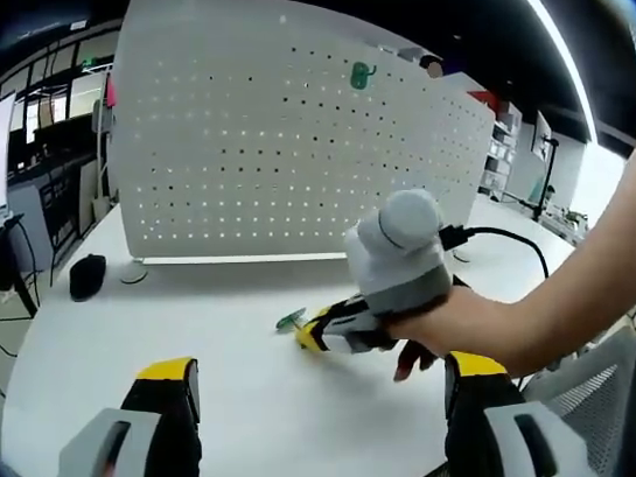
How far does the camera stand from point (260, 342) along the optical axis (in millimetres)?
259

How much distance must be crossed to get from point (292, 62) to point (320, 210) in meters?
0.24

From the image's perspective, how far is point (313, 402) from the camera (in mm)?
200

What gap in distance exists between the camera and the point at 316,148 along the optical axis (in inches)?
13.72

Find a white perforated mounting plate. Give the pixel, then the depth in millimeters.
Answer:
(282, 144), 330 millimeters

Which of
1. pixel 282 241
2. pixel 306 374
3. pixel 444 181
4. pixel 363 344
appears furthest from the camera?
pixel 444 181

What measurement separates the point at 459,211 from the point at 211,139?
0.53 m

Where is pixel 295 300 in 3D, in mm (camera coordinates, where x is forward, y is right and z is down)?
(335, -31, 86)

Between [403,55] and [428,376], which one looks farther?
[403,55]

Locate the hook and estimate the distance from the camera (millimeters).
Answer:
(289,321), 285 millimeters

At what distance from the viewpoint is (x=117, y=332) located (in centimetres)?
21.0

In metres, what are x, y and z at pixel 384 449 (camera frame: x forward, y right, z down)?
(0.156, 0.060, 0.190)

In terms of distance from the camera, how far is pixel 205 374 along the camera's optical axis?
204 millimetres

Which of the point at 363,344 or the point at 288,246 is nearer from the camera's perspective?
the point at 363,344

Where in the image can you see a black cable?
[504,232]

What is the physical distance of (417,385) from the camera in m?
0.23

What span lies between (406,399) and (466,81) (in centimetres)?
444.6

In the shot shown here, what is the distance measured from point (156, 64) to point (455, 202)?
0.61 m

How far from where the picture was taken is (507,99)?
2.94 m

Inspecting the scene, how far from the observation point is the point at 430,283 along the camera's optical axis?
14.7cm

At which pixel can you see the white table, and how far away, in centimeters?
[212,353], 23.0 centimeters
